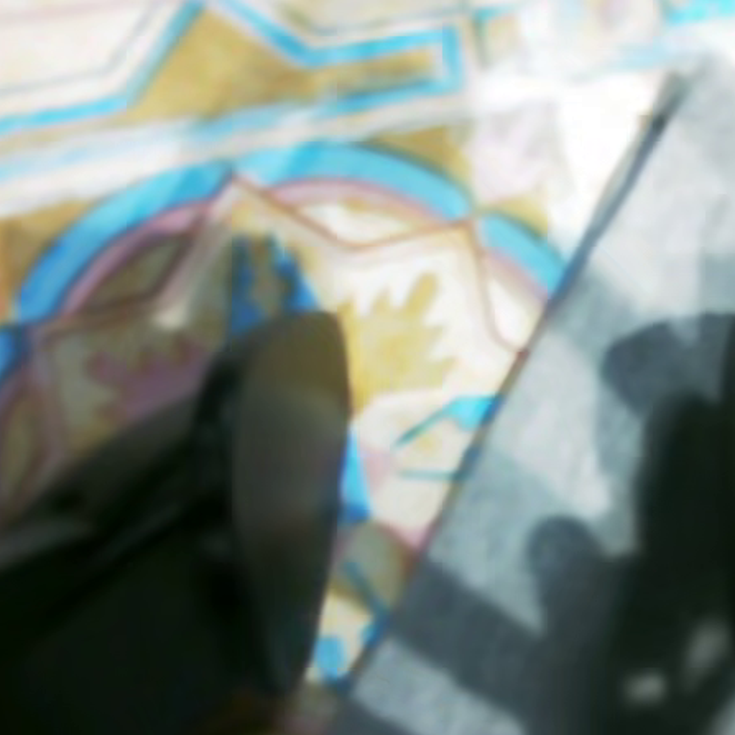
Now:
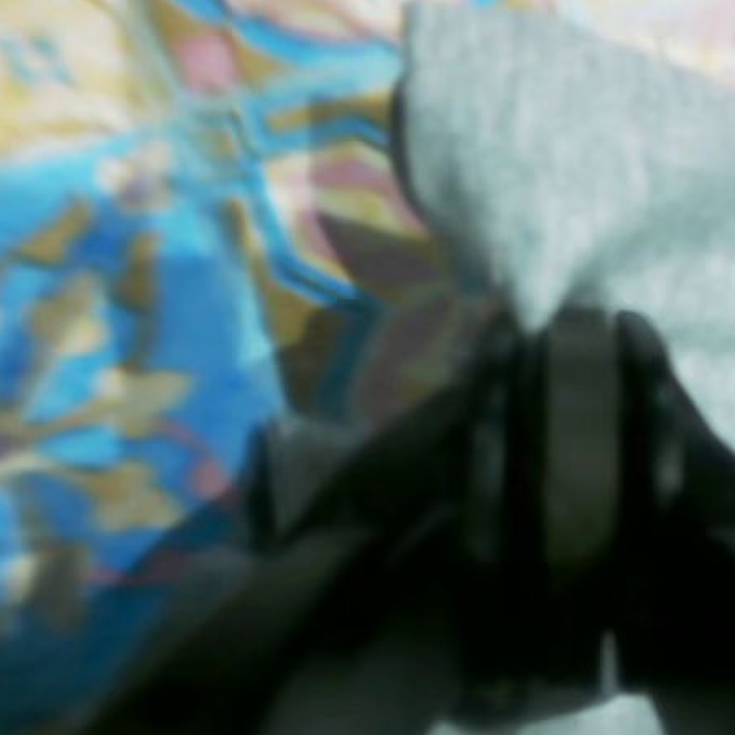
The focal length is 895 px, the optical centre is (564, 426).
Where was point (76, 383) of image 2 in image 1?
out of view
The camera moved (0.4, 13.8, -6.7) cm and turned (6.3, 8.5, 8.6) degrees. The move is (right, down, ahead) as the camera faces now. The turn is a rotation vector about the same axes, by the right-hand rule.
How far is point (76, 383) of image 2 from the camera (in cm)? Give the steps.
Match in image 1: out of view, so can't triangulate
Depth: about 15.3 cm
